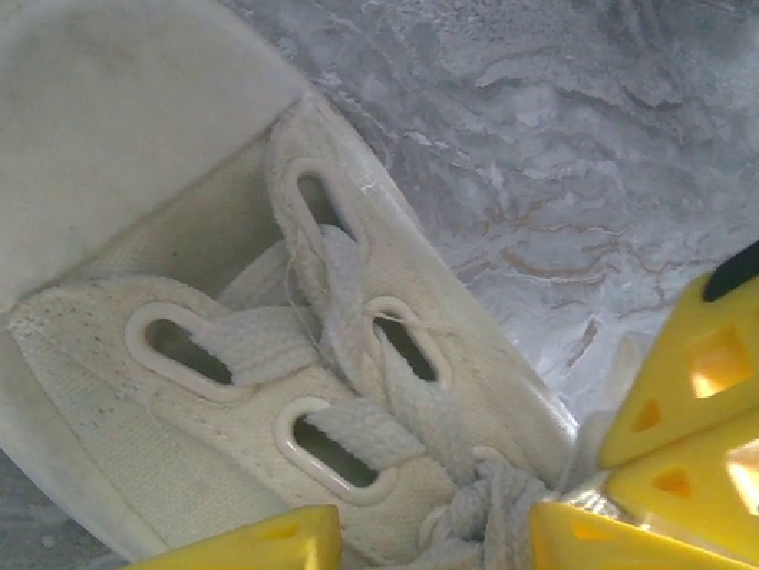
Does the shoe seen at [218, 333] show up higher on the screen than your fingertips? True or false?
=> True.
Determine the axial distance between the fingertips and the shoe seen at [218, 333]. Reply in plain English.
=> The approach depth from the fingertips to the shoe seen at [218, 333] is about 20 millimeters.
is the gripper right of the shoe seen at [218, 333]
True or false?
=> True
